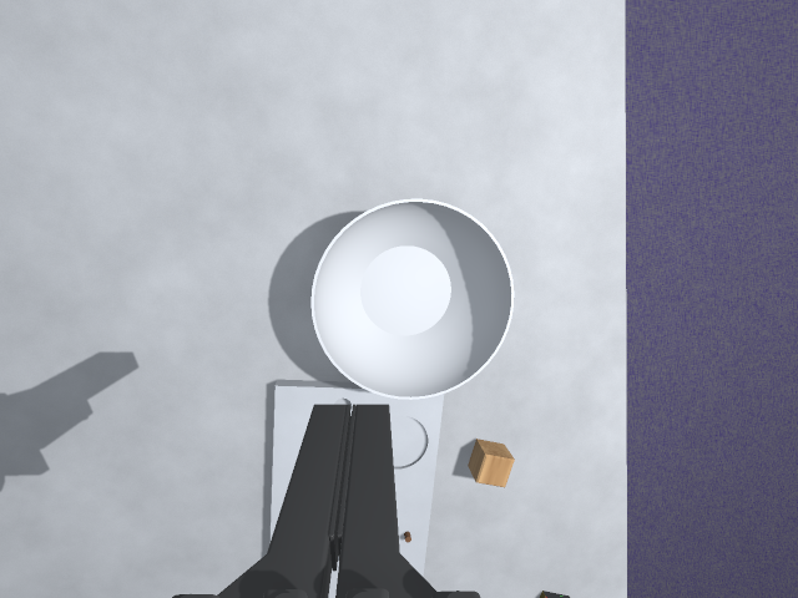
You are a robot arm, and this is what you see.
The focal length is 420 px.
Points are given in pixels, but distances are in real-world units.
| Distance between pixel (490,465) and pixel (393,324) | 14.0 centimetres |
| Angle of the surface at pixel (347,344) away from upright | 36 degrees |
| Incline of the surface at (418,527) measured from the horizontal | 0 degrees |
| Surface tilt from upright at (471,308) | 45 degrees |
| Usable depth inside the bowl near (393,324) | 4.5 centimetres |
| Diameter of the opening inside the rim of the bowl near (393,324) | 13.2 centimetres |
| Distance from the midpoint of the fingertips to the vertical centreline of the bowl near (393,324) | 4.3 centimetres |
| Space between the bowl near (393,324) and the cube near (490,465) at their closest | 8.2 centimetres |
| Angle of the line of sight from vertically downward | 13 degrees |
